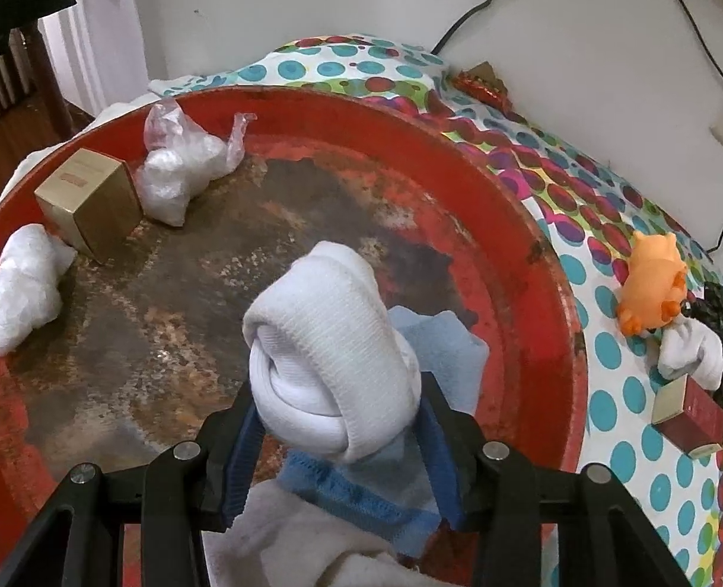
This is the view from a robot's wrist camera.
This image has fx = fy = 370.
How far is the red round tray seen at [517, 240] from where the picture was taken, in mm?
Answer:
183 millimetres
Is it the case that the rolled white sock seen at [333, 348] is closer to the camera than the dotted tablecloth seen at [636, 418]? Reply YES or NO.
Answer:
YES
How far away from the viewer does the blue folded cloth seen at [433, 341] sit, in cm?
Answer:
12.6 centimetres
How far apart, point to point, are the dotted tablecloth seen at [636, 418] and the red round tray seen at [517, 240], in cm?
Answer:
13.6 centimetres
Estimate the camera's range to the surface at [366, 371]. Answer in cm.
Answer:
8.7 centimetres
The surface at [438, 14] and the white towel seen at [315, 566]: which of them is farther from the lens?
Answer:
The surface at [438, 14]
